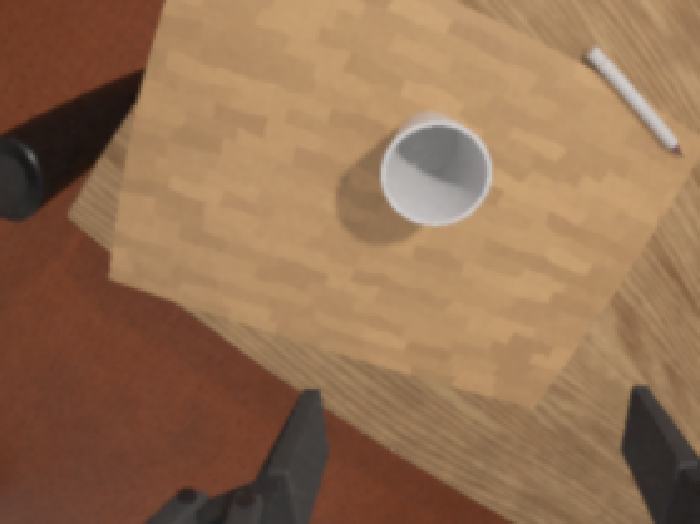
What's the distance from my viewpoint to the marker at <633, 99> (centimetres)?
40.6 cm.
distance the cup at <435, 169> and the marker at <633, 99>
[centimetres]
18.6 cm.
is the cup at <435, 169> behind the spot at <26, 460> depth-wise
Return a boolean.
False
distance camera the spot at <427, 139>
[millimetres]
449 mm.
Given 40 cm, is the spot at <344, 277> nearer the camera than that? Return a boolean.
False
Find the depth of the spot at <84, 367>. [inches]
56.1 in.
